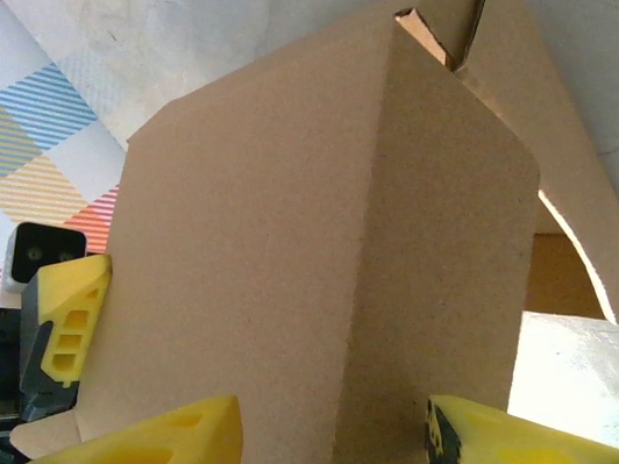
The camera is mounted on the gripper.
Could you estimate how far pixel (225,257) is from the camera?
It's about 133 mm away.
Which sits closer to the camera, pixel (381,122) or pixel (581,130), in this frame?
Pixel (381,122) is the nearer one.
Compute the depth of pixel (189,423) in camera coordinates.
79 mm.
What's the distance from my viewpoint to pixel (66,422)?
237 mm or so.
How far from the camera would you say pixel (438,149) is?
It's about 103 mm away.
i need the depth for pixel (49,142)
About 631 mm.
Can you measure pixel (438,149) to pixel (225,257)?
About 67 mm, straight-line.
